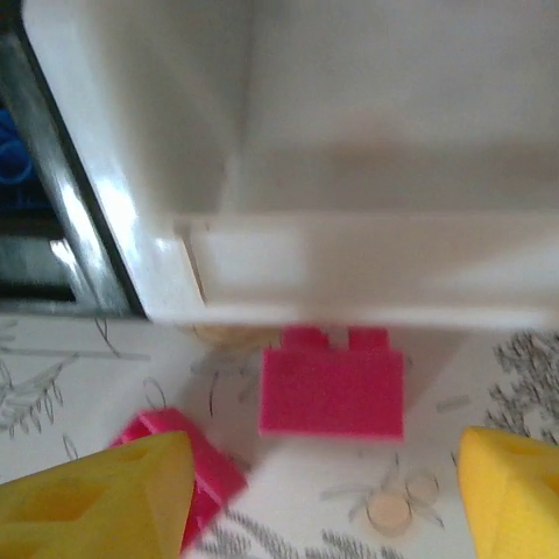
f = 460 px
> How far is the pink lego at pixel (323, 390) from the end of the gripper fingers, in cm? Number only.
1.3
